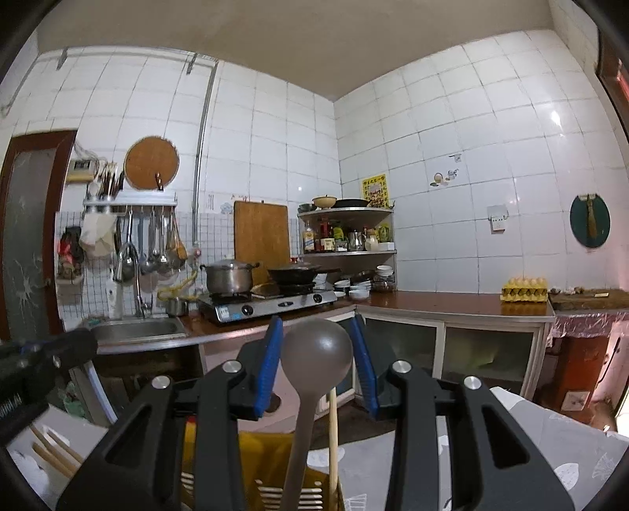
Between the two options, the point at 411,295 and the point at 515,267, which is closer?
the point at 515,267

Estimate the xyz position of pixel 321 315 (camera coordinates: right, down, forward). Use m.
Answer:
(0.034, 0.295, 1.238)

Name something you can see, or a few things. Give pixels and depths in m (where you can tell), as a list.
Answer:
- grey-brown spoon [314,353]: 0.108 m
- yellow holder [274,483]
- egg tray [525,292]
- wooden stick [333,436]

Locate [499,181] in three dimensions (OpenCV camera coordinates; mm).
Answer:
(1205, -499, 1185)

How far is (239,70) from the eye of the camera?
1534 mm

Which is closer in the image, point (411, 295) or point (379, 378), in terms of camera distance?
point (379, 378)

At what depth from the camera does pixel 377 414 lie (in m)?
0.065

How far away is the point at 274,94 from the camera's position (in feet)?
5.827

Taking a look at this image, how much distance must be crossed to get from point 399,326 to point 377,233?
0.860m

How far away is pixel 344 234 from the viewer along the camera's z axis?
1.924 meters

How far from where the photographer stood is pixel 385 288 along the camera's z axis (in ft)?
5.828

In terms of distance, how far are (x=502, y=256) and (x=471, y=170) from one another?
614 millimetres

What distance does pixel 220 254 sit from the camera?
146.3 centimetres

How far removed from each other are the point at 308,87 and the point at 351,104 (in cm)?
47.1

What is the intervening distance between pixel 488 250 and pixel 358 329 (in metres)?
1.615

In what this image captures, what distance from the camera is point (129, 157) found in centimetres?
103.6

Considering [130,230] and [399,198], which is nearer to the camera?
[130,230]

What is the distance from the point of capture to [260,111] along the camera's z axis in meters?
1.683
